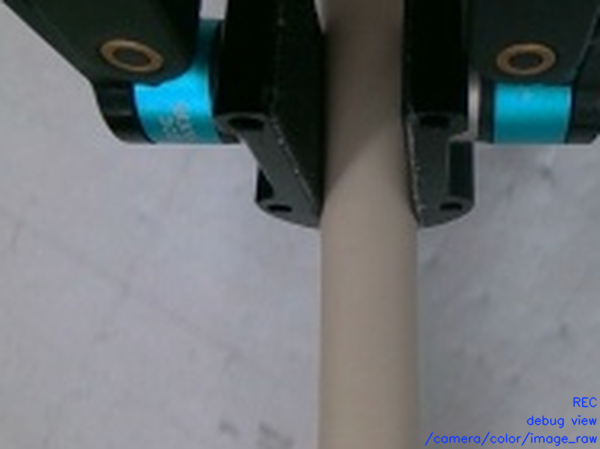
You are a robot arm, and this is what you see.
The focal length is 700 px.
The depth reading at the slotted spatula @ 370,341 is 3 inches.
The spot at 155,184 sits 5 inches from the camera.
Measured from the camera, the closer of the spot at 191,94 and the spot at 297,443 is the spot at 191,94.
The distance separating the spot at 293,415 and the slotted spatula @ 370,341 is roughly 2 inches.
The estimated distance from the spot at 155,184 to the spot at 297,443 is 2 inches.
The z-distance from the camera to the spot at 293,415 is 5 inches.
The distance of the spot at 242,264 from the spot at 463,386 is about 2 inches.
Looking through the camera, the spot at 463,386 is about 5 inches away.
